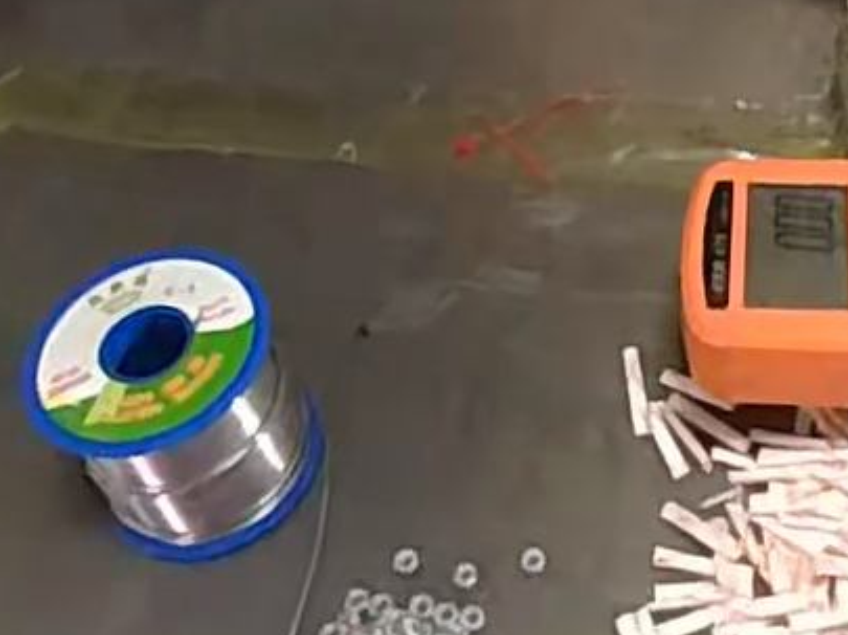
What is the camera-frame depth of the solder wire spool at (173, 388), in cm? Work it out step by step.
Opposite edges: (105, 270), (233, 552)
Physical size parallel to the image plane ≈ 9.0 cm
Apparent size = sqrt((233 - 105)^2 + (552 - 270)^2) = 310 px
Focal length ≈ 1240 px
Distance = focal length * physical size / apparent size = 1240 * 9.0 / 310 = 36.0 cm
